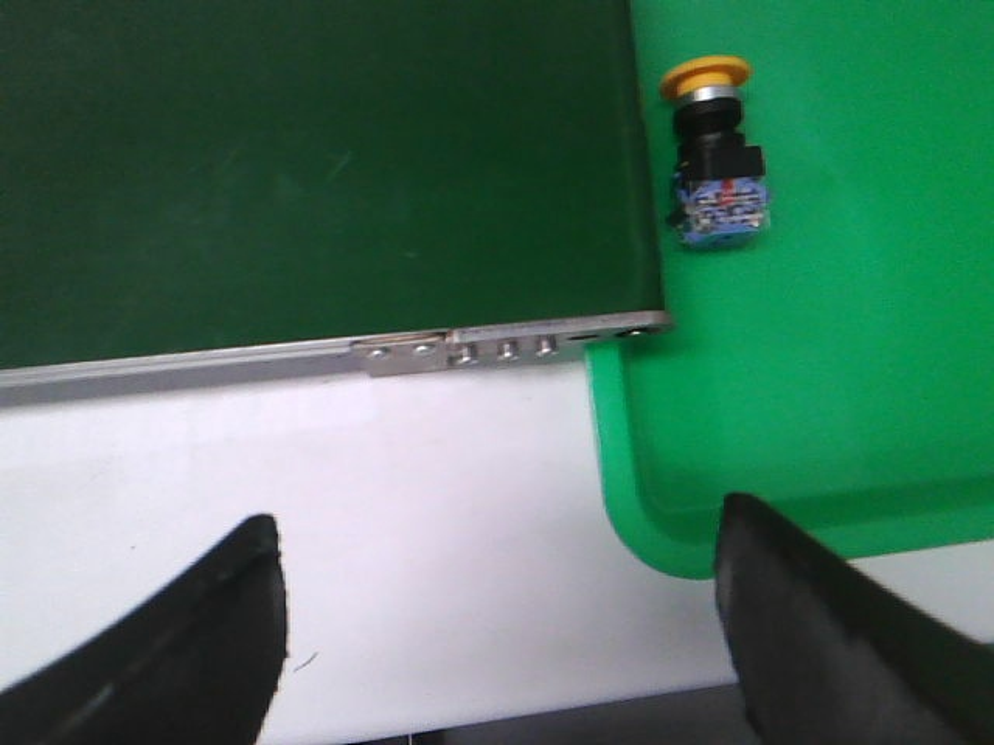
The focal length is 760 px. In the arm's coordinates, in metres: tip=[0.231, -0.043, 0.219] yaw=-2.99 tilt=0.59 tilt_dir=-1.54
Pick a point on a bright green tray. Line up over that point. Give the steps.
Bright green tray: pixel (819, 381)
Spot straight below the gripper: (472, 543)
Offset right in the picture ≈ 0.154 m
Offset up in the picture ≈ 0.067 m
Picture right, in the arm's axes = (cos(yaw), sin(yaw)) = (cos(-2.99), sin(-2.99)) = (-0.989, -0.151)
Picture up, in the arm's axes = (-sin(yaw), cos(yaw)) = (0.151, -0.989)
Move = offset right · picture right + offset up · picture up = 0.154 · (-0.989, -0.151) + 0.067 · (0.151, -0.989) = (-0.142, -0.090) m
Goal = tip + move = (0.231, -0.043) + (-0.142, -0.090) = (0.089, -0.133) m
Length of the move = √((-0.142)² + (-0.090)²) = 0.168 m
Lined up before moving (within 0.02 m)? 0.168 ≥ 0.02, so no
